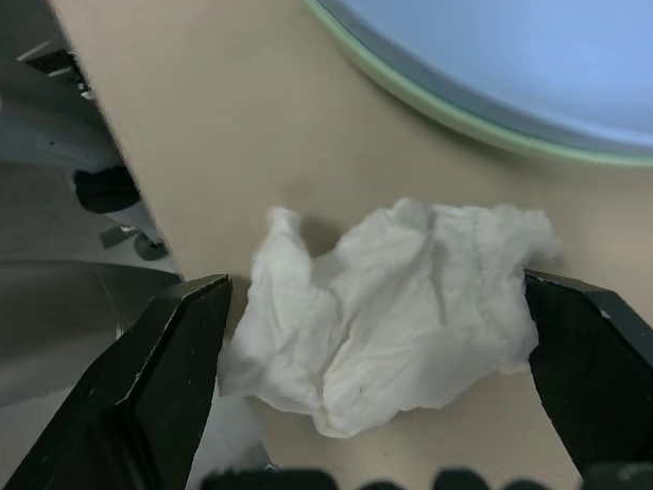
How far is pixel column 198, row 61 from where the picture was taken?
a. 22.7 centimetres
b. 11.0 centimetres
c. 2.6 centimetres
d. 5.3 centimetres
b
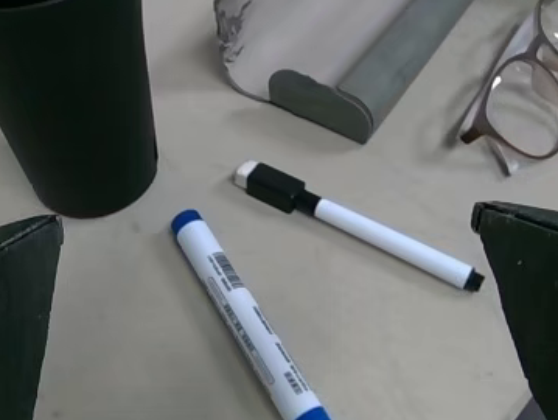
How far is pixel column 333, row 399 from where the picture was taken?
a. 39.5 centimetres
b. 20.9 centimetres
b
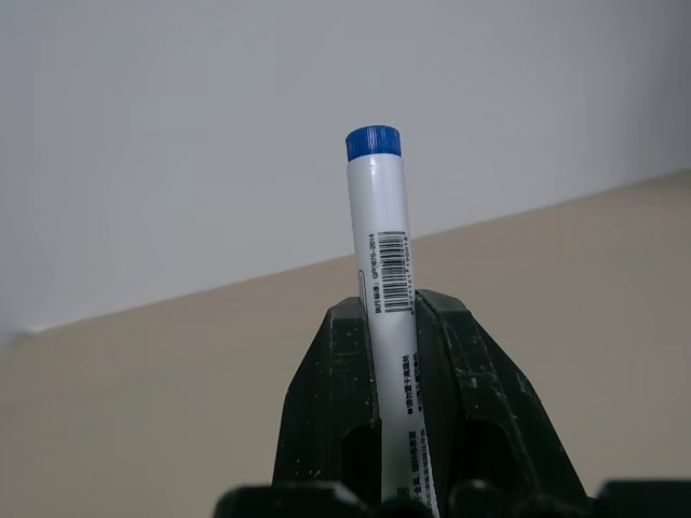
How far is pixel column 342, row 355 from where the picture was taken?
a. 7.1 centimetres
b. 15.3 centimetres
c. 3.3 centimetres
a
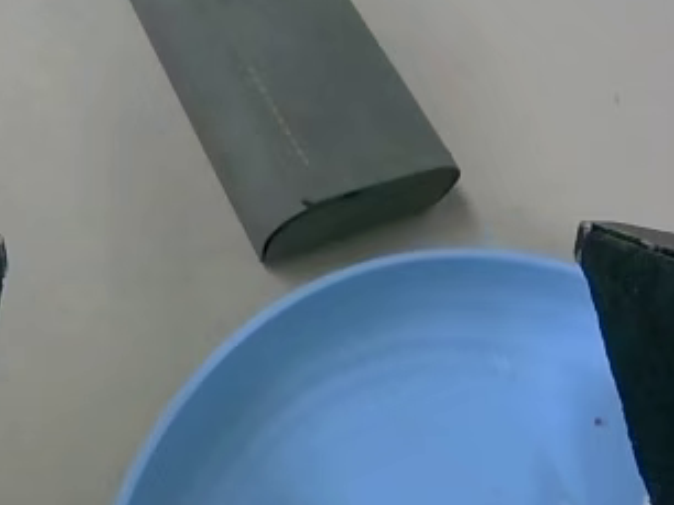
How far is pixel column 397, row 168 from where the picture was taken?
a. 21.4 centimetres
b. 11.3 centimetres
a
